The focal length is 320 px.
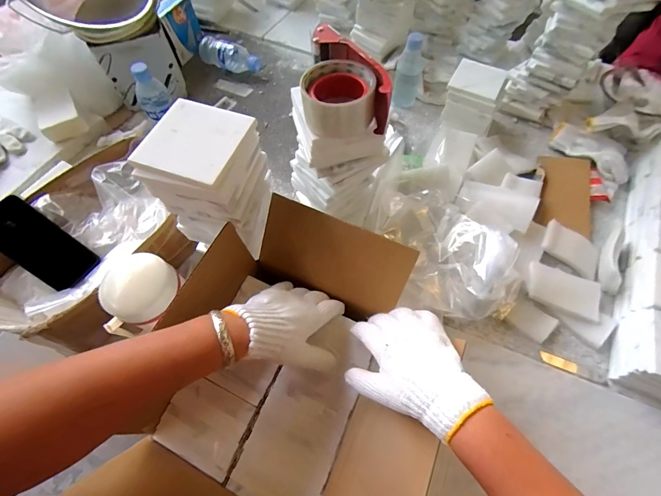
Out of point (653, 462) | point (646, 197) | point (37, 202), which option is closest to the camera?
point (653, 462)

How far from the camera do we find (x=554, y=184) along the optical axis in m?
0.656

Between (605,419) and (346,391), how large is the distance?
0.394m

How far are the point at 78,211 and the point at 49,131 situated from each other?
0.714ft

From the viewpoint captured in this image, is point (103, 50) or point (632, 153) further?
point (632, 153)

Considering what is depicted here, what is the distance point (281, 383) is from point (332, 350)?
0.077m

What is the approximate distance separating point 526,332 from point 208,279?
0.507m

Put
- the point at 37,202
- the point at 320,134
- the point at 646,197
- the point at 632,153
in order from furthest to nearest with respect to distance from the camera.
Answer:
the point at 632,153 → the point at 646,197 → the point at 37,202 → the point at 320,134

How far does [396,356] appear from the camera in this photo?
322 mm

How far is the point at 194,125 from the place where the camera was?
1.182ft

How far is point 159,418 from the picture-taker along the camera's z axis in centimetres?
39.3

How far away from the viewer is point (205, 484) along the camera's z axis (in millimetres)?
360

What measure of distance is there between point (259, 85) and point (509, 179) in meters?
0.634

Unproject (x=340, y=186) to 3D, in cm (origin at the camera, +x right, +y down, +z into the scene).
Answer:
(1.5, -9.0, 47.6)

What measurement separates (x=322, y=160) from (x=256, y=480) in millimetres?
387

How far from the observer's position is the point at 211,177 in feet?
1.088

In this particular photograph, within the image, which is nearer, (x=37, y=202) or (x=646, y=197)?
(x=37, y=202)

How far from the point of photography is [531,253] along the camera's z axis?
574 mm

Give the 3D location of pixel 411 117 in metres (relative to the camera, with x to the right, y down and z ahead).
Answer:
(0.194, -0.311, 0.771)

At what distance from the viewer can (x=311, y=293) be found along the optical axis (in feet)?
1.412

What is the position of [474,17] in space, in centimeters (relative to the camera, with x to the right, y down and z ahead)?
(35.6, -56.8, 79.8)

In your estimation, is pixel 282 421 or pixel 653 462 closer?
pixel 282 421

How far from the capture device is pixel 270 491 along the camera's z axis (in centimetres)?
36.3
